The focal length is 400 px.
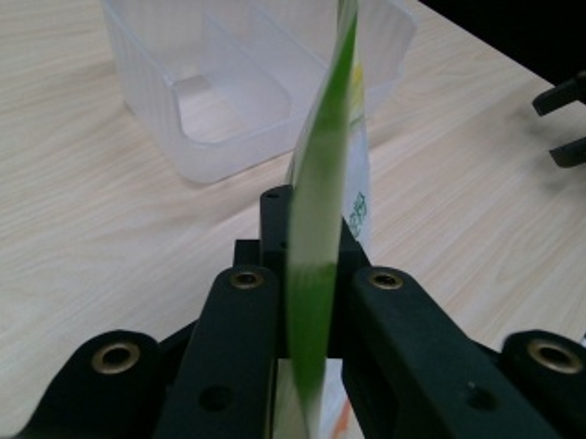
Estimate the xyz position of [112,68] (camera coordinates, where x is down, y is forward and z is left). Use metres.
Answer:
(-0.140, 0.356, 0.167)

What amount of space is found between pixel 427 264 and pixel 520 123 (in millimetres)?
259

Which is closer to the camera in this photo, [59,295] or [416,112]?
[59,295]

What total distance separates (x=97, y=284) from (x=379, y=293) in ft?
0.704

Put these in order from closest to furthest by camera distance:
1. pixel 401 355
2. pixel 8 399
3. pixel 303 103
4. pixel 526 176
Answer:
pixel 401 355
pixel 8 399
pixel 303 103
pixel 526 176

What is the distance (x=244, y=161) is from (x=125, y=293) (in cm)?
12.7

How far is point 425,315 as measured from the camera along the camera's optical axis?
0.068 meters

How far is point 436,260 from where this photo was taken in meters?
0.312

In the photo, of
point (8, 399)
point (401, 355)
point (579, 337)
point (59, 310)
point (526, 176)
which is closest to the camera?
point (401, 355)

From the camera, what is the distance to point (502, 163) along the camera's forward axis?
407 millimetres

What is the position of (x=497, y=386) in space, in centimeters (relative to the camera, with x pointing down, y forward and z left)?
(2.2, 5.3, -2.6)

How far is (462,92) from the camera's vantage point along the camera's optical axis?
0.472 m

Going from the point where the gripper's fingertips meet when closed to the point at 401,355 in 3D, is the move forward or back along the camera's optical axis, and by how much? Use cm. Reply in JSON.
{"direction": "back", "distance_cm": 5.4}

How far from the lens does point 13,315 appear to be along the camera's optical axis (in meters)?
0.215

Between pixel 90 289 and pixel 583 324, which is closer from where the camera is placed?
pixel 90 289

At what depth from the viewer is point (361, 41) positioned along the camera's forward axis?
384 millimetres

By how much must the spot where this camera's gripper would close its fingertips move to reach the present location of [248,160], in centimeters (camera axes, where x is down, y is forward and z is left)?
(-4.7, 19.0, 3.7)

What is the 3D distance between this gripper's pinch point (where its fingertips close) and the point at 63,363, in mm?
177

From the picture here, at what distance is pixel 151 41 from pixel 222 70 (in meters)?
0.063

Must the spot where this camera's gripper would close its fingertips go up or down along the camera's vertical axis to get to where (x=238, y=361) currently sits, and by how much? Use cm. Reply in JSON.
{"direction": "down", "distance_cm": 1.8}

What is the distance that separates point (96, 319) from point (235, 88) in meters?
0.216

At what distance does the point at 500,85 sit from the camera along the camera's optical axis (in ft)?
1.649

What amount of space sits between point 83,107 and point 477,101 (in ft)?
1.356

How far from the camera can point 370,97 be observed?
0.352m

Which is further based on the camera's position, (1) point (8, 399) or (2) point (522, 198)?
(2) point (522, 198)

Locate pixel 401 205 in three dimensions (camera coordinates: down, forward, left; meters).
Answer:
(-0.011, 0.338, -0.090)

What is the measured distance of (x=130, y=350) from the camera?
6.1cm
